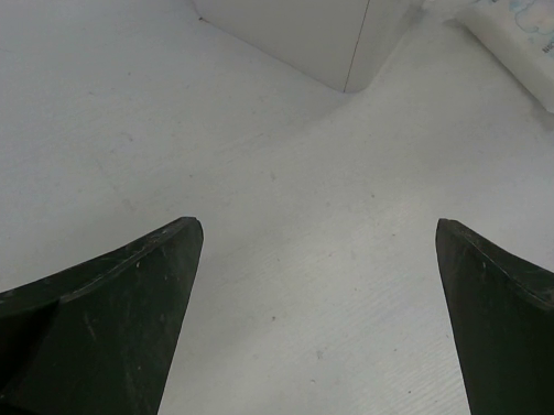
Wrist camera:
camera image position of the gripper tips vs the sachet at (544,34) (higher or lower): lower
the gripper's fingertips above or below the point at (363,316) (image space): above
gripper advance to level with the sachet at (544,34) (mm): 297
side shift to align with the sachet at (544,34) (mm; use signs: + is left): -211
